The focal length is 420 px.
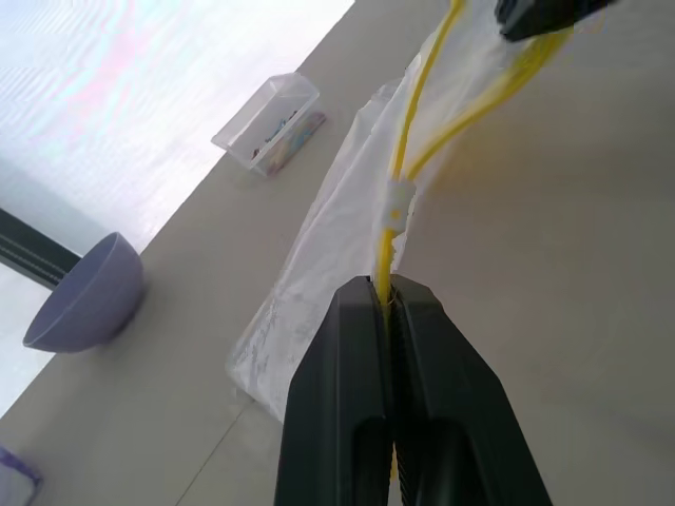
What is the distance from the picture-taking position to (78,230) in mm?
790

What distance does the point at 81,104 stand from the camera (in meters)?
0.699

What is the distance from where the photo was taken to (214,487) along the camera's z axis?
0.738 ft

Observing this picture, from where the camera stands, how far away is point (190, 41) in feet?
2.435

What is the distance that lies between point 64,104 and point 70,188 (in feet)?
0.494

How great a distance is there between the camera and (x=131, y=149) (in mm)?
780

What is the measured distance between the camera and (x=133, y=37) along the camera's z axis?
2.266ft

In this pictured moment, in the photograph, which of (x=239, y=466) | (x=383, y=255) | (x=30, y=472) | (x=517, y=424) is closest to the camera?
(x=517, y=424)

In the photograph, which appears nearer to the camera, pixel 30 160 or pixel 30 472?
pixel 30 472

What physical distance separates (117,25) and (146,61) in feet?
0.212

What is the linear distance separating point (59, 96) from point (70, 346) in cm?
45.4

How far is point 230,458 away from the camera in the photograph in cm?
23.1

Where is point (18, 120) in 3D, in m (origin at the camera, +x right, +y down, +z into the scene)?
(-0.508, -0.213, 0.671)

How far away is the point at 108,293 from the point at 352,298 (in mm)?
455

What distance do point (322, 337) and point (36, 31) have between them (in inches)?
31.65

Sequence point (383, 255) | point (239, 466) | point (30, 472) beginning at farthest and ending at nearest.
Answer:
1. point (30, 472)
2. point (239, 466)
3. point (383, 255)

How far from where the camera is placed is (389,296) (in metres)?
0.087

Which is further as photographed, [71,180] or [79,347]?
[71,180]

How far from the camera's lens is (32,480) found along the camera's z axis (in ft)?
1.190

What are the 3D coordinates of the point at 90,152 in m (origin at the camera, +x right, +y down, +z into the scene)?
(-0.438, -0.181, 0.748)

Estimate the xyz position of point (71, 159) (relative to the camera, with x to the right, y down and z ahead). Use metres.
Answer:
(-0.463, -0.164, 0.734)

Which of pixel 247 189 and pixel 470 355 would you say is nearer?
pixel 470 355

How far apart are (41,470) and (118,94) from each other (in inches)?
23.39
